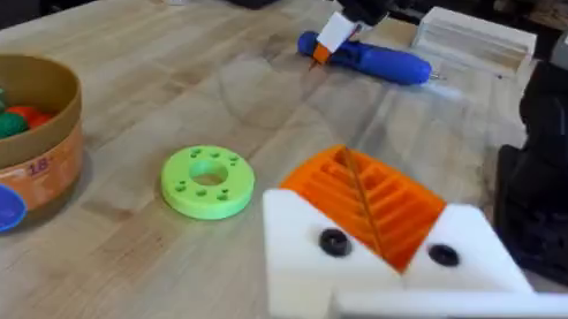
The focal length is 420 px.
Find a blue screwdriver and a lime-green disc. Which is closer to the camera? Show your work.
Blue screwdriver: at (396, 66), depth ≈ 63.8 cm
Lime-green disc: at (206, 179), depth ≈ 41.0 cm
Comparison: 41.0 < 63.8
Answer: lime-green disc
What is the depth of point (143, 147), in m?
0.451
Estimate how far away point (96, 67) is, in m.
0.582
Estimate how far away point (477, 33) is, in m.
0.746
